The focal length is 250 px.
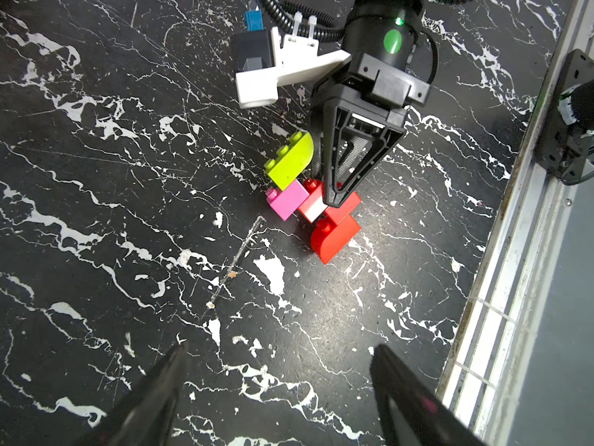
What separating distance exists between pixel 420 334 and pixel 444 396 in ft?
0.219

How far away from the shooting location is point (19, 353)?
7.60 inches

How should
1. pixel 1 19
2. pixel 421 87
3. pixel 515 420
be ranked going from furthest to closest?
pixel 515 420 > pixel 1 19 > pixel 421 87

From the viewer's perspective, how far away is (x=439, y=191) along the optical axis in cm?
31.9

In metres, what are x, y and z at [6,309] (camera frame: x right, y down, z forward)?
(-0.244, 0.068, 0.194)

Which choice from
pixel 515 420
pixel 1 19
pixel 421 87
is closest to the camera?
pixel 421 87

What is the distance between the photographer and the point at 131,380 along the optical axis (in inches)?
8.37

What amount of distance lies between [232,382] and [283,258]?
11.8 centimetres

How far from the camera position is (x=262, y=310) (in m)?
0.248

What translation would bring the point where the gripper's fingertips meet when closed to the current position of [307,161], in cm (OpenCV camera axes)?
(1.5, -9.9, 12.2)

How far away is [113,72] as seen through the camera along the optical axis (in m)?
0.237

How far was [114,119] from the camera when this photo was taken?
0.761ft

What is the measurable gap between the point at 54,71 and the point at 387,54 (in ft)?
0.996

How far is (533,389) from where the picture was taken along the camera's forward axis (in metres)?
0.319

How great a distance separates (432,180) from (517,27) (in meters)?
0.286

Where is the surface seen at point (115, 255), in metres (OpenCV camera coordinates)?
(-0.168, 0.028, 0.219)

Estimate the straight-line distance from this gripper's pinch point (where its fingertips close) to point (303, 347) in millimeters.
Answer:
173

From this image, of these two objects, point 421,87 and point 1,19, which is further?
point 1,19

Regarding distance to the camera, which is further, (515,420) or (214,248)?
(515,420)

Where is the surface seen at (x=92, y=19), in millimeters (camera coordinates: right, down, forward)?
(-209, -194, 237)

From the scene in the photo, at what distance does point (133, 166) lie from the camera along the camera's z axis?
23.2 centimetres

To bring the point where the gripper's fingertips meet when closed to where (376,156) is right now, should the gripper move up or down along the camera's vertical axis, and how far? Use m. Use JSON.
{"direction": "up", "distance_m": 0.102}

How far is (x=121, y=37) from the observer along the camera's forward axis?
243 millimetres

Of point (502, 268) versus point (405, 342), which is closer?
point (405, 342)

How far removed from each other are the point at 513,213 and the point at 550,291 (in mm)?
103

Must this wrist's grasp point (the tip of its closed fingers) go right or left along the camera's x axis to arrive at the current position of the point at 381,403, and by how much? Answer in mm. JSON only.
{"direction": "right", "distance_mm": 37}

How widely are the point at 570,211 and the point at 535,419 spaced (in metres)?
0.256
